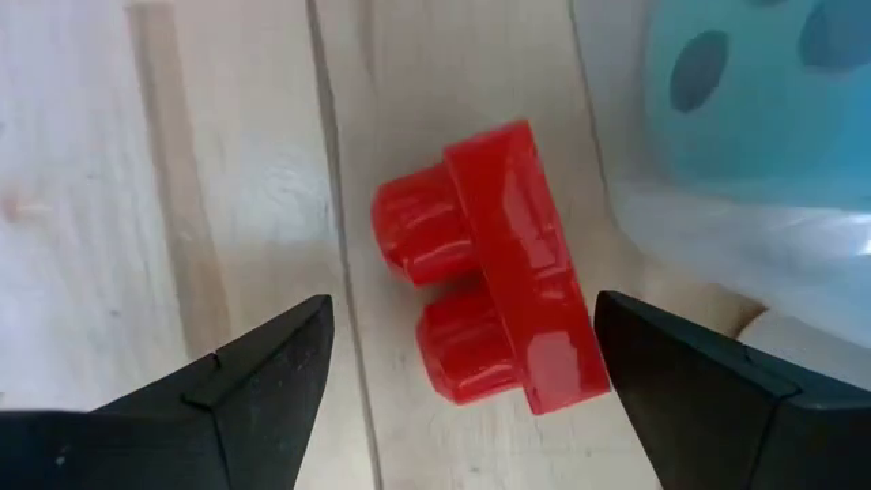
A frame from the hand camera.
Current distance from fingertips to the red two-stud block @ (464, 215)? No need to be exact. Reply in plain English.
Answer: Straight-line range from the fingertips to the red two-stud block @ (464, 215): 3 cm.
